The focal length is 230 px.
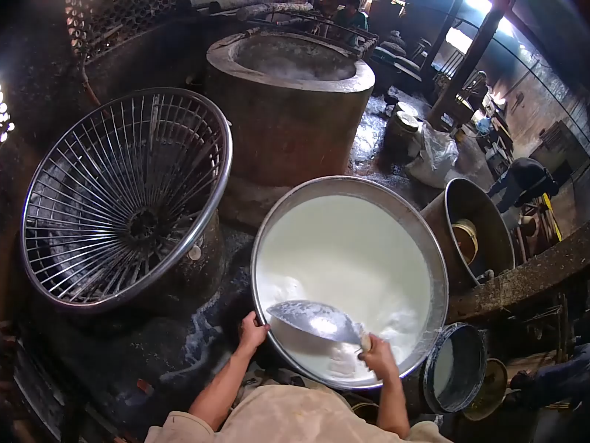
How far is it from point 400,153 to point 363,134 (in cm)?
45.2

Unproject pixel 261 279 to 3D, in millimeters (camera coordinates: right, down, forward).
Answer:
(-113, 196, 748)

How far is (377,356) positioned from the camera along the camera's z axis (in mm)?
425

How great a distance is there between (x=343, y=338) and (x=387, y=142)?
2.254m

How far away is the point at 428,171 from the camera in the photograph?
2.006 meters

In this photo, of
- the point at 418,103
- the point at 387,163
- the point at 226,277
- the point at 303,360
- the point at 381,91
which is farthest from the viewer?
the point at 418,103

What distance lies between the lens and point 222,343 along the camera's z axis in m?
1.122

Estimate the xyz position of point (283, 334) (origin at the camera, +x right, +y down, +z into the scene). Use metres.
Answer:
(-0.037, 0.357, 0.661)

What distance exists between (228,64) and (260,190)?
82.0 cm

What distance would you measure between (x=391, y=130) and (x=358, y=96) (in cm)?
133.4

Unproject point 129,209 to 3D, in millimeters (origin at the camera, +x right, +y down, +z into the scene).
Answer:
(-745, -58, 829)

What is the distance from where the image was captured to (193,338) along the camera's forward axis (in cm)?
112.1

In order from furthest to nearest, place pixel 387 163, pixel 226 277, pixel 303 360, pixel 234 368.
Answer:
pixel 387 163, pixel 226 277, pixel 303 360, pixel 234 368

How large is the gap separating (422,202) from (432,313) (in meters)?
1.322

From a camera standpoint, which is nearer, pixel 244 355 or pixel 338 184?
pixel 244 355

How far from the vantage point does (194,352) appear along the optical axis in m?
1.073

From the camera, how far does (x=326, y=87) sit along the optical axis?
3.320ft

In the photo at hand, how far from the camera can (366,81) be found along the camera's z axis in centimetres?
118.5

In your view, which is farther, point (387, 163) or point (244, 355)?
point (387, 163)

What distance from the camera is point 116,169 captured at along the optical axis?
0.769 metres

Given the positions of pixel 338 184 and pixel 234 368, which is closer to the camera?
pixel 234 368

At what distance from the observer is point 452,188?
2.173 metres

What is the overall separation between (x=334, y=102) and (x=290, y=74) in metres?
0.328
